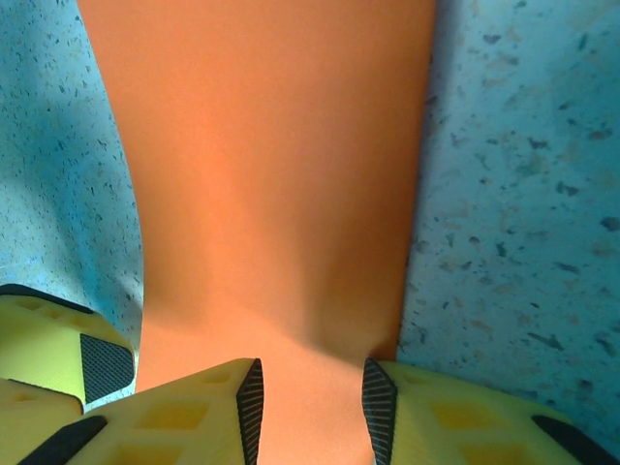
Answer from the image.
the spot at (172,354) vs the thin bright-orange paper sheet at (270,193) farther:
spot at (172,354)
more distant: the spot at (268,311) or the spot at (73,206):
spot at (73,206)
the spot at (589,325) observed depth (centimeters):
6.1
the spot at (541,312) depth (centimeters):
6.5
the spot at (492,174) z distance from camera (centimeters):
6.4
depth to the spot at (272,46) (centimeters):
8.2
